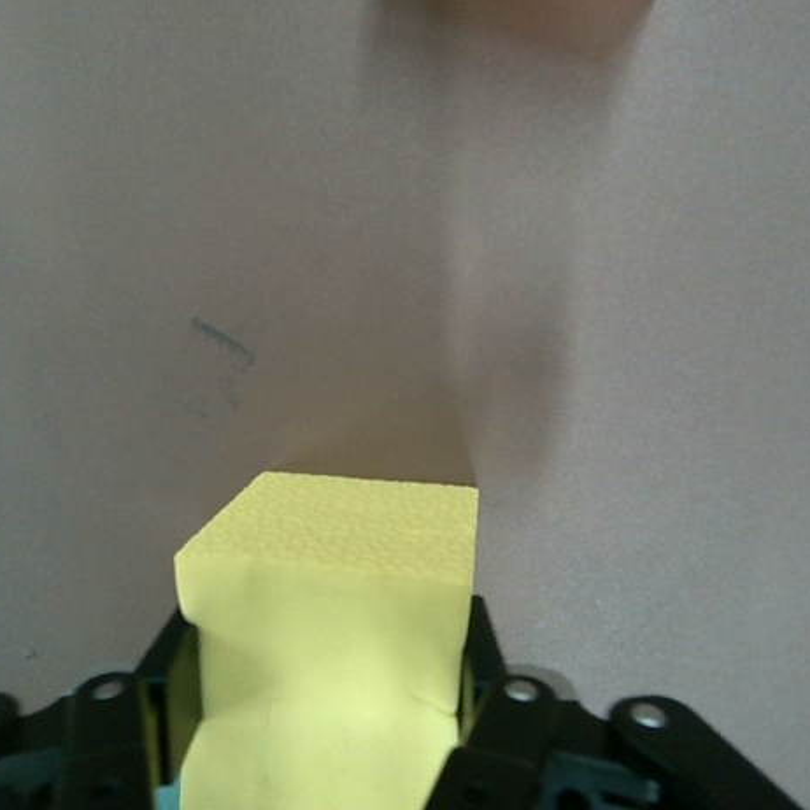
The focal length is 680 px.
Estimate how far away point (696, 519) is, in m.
0.177
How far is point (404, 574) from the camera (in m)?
0.125
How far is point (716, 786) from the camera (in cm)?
9.0
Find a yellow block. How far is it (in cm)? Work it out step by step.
Position in the image: (325, 586)
Opposite edges: (200, 640), (463, 640)
Span in pixels = 463 − 200 = 263 px
True span ≈ 5.1 cm
Distance = focal length × true span / span in pixels = 680 × 5.1 / 263 = 13.2 cm
